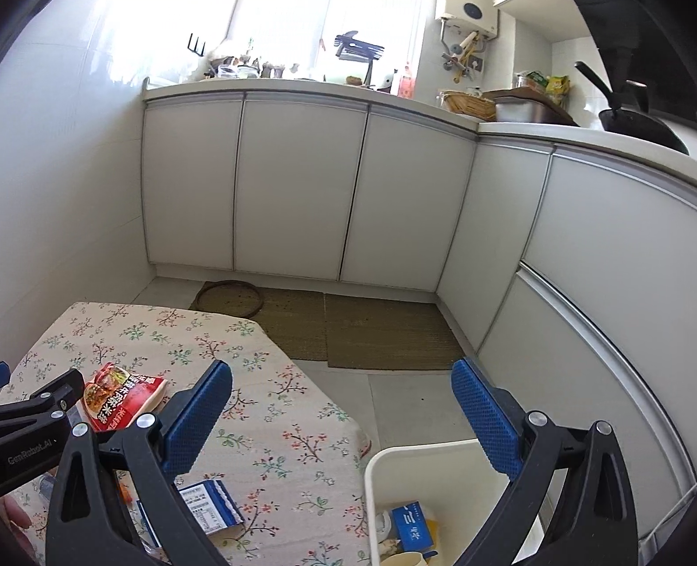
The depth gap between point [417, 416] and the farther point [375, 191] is 24 cm.
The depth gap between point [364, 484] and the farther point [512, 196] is 40 cm.
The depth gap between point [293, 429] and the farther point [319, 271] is 71 cm.
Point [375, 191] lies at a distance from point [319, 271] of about 35 cm.
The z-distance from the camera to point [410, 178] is 87 cm.
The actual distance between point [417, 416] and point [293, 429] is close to 46 cm.
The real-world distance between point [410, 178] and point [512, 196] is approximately 35 cm.
